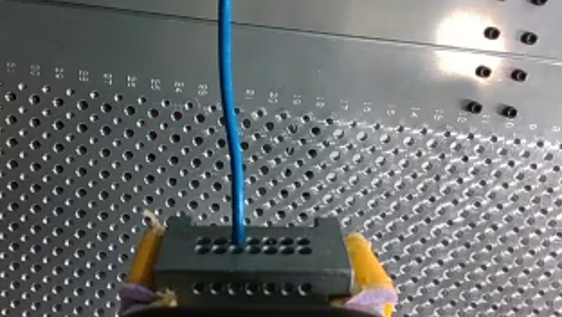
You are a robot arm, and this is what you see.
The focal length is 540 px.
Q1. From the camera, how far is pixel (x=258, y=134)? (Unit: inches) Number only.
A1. 18.4

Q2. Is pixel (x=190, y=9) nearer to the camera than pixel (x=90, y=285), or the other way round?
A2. pixel (x=190, y=9)

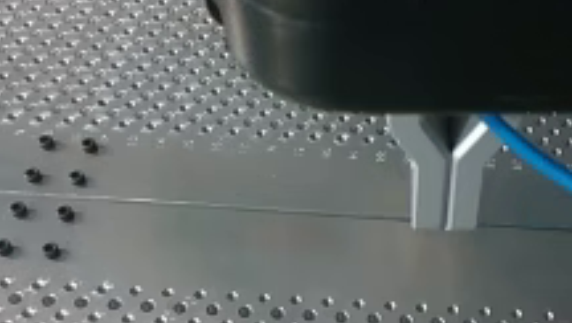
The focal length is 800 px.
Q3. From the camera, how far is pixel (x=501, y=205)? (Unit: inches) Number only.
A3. 21.5

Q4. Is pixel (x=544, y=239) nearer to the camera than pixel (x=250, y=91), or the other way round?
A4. pixel (x=544, y=239)

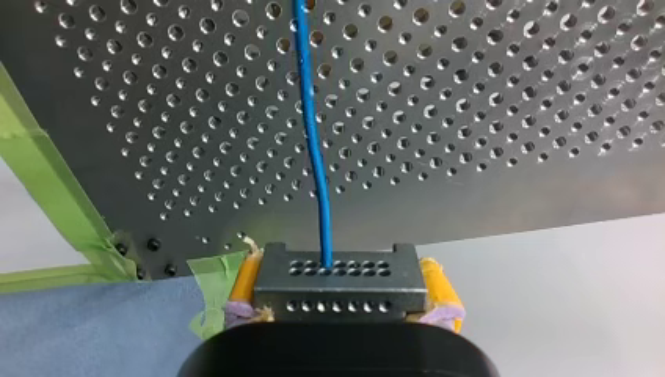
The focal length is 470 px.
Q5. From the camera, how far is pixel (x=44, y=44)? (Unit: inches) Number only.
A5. 11.2

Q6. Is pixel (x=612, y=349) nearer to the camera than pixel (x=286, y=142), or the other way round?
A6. pixel (x=286, y=142)

